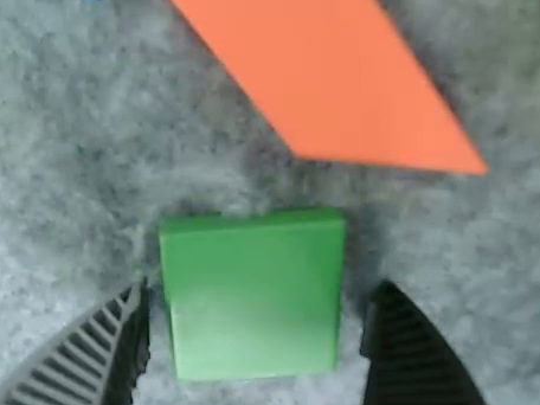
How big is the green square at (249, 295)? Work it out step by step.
Physical span: about 3.5 cm
Opposite edges: (167, 301), (338, 290)
Span in pixels = sqrt((338 - 167)^2 + (301 - 290)^2) = 171 px
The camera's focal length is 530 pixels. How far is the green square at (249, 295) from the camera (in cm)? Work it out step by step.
Distance = focal length * physical span / span in pixels = 530 * 3.5 / 171 = 10.8 cm
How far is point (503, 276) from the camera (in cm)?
11.5
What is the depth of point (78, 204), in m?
0.11
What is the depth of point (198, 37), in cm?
9.7
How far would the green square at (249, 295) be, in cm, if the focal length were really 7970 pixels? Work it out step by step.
Distance = focal length * physical span / span in pixels = 7970 * 3.5 / 171 = 163.1 cm
